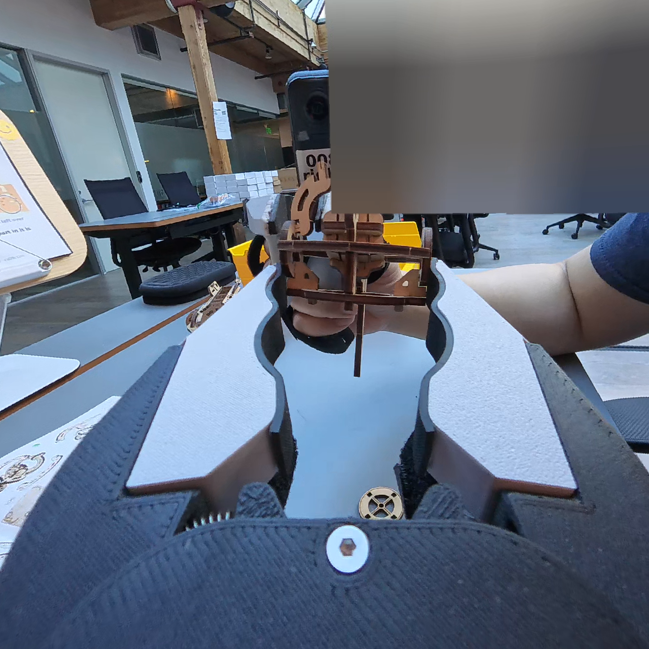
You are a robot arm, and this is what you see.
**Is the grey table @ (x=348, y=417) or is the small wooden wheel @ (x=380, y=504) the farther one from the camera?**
The grey table, it's more distant.

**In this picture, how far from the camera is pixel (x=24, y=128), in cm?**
It's 393.1 cm away.

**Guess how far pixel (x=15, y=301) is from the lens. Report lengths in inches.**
It's about 156.6 in away.

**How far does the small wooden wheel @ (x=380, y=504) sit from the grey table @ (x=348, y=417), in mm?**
The distance is about 97 mm.

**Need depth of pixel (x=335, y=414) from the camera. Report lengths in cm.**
Roughly 34.8 cm from the viewpoint.

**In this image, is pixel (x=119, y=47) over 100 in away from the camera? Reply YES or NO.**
YES

